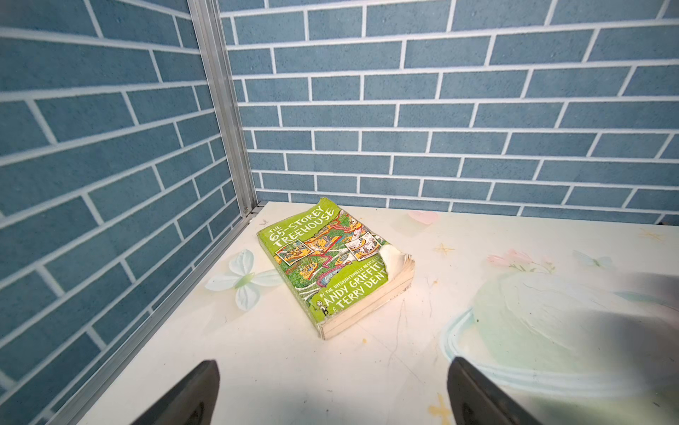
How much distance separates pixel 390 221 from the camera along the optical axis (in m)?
0.421

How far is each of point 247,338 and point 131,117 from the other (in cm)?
28.8

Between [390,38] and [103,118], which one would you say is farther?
[390,38]

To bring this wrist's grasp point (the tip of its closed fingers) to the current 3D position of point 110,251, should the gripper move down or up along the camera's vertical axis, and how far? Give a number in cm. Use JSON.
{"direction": "up", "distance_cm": 2.4}

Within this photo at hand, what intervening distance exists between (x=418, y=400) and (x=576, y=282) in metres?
0.265

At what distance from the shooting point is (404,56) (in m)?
0.375

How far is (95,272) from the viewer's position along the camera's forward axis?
26.7cm

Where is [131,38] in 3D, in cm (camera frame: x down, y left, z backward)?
(-21.5, 24.3, -28.8)

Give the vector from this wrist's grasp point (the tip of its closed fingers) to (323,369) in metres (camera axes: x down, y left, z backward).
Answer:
(0.072, 0.008, -0.124)

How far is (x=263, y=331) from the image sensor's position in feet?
0.838

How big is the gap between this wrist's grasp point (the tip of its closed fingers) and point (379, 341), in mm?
162

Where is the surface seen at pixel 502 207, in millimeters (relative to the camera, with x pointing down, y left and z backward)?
(-36, -325, -452)

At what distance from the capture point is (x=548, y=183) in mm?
418

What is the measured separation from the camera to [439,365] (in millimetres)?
218

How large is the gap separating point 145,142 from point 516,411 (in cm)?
41.6

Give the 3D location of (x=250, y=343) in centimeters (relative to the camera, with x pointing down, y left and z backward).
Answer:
(11.1, 8.3, -24.5)

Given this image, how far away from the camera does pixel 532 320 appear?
0.253m

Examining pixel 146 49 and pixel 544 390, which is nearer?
pixel 544 390

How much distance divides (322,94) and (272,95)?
0.095m

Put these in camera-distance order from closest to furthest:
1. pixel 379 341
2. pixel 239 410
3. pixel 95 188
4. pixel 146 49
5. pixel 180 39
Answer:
1. pixel 239 410
2. pixel 379 341
3. pixel 95 188
4. pixel 146 49
5. pixel 180 39

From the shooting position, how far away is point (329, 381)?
210 millimetres

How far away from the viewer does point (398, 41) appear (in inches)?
14.47

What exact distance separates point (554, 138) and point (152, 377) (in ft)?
2.007

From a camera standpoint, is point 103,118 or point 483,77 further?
point 483,77

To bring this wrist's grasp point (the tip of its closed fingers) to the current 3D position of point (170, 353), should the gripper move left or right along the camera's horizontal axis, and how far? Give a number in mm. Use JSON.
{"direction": "left", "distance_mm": 163}

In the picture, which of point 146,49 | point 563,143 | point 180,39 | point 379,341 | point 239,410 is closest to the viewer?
point 239,410

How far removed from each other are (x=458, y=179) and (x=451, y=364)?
426 millimetres
